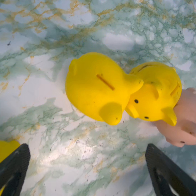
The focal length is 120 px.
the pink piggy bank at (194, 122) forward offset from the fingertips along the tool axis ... 0.111 m
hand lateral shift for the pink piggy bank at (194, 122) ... 0.210 m to the right
